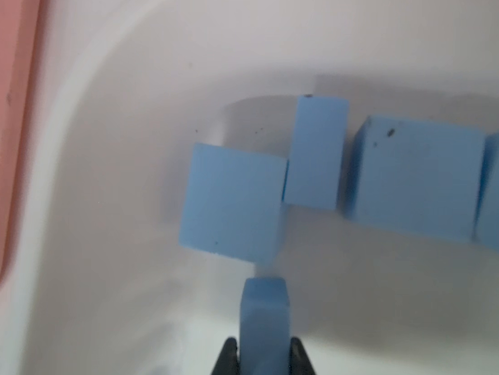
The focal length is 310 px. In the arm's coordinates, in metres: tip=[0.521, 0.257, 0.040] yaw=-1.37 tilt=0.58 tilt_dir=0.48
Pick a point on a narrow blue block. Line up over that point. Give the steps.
Narrow blue block: pixel (265, 315)
Where the gripper would land: (264, 353)
Gap right in the picture: about 0.002 m
Gap up in the picture: about 0.014 m
Picture right, in the arm's axes = (cos(yaw), sin(yaw)) = (cos(-1.37), sin(-1.37)) = (0.199, -0.980)
Picture up, in the arm's axes = (-sin(yaw), cos(yaw)) = (0.980, 0.199)
Move = gap right * picture right + gap up * picture up = 0.002 * (0.199, -0.980) + 0.014 * (0.980, 0.199) = (0.014, 0.001) m
Goal = tip + move = (0.521, 0.257) + (0.014, 0.001) = (0.535, 0.258) m
Distance to move = sqrt(0.014^2 + 0.001^2) = 0.014 m
Already lined up (within 0.02 m)? 0.014 < 0.02, so yes
